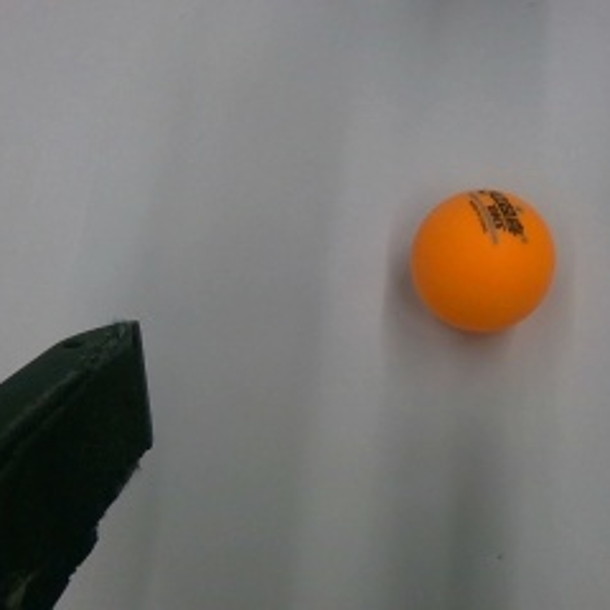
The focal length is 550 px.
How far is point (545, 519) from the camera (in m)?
0.16
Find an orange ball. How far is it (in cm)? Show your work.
Location: (481, 260)
Opposite edges: (413, 261), (555, 261)
Apparent span = 555 - 413 = 142 px
Actual span ≈ 3.8 cm
Distance = focal length * actual span / apparent span = 550 * 3.8 / 142 = 14.7 cm
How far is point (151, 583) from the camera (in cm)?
17.0
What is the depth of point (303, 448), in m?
0.17
